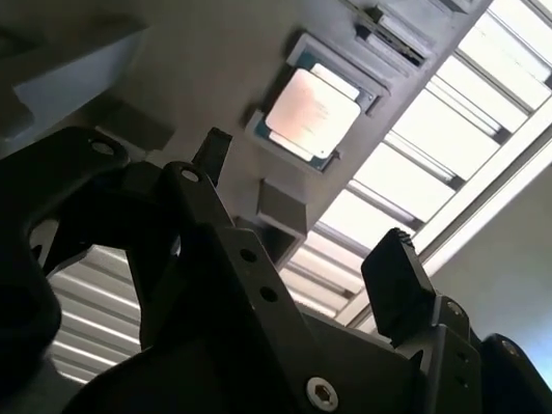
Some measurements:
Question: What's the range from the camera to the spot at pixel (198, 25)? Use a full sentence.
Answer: The distance between the lens and the spot at pixel (198, 25) is 217 millimetres.

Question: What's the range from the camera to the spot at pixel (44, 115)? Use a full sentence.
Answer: The distance between the lens and the spot at pixel (44, 115) is 139 millimetres.

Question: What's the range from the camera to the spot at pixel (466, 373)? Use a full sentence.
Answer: The distance between the lens and the spot at pixel (466, 373) is 84 millimetres.

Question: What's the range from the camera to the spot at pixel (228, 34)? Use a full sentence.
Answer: The distance between the lens and the spot at pixel (228, 34) is 219 millimetres.

